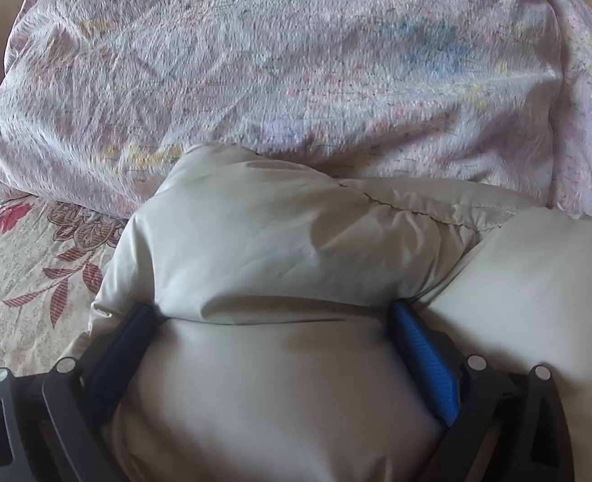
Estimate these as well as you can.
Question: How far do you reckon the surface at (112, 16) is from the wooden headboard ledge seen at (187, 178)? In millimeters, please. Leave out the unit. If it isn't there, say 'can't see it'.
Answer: can't see it

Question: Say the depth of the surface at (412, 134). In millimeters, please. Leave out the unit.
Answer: 132

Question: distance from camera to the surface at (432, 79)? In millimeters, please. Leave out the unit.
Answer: 127

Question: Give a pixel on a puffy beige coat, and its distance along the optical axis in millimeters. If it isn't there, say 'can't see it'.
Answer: (274, 251), 90 mm

